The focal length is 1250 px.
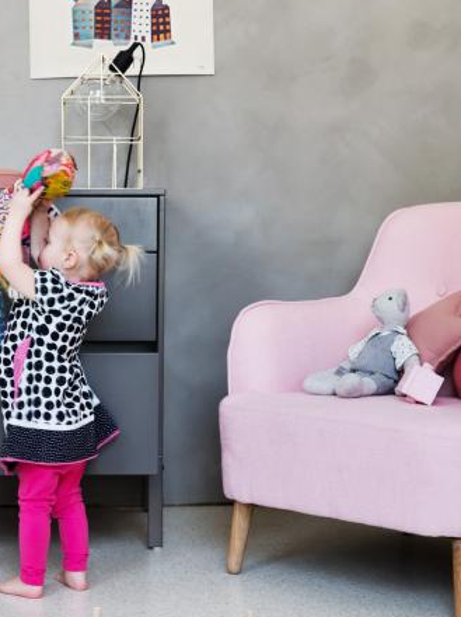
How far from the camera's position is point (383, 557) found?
9.54 ft

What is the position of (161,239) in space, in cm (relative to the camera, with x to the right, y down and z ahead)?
(-16, -16, 293)

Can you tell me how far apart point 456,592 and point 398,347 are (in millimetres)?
579

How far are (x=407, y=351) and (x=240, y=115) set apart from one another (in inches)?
38.4

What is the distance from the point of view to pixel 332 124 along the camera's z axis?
11.3 ft

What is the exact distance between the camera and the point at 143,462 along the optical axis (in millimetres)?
2790

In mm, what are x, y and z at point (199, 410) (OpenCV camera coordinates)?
(-85, 278, 3428)

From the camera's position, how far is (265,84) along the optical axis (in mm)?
3409

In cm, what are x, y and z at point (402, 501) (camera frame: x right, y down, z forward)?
(33, 37, 241)

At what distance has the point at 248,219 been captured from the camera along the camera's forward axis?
3.43 m

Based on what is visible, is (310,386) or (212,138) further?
(212,138)

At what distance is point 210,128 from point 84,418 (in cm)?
110

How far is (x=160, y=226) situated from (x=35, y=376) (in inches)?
22.0

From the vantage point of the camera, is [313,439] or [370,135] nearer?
[313,439]

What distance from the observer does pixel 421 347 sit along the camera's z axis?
2785mm

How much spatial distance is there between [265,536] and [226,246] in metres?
0.82

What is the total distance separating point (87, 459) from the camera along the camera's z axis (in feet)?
8.56

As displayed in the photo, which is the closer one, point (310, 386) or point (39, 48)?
point (310, 386)

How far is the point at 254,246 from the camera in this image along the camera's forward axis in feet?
11.3

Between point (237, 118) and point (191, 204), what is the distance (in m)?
0.27

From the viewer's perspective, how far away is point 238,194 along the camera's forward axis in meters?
3.43
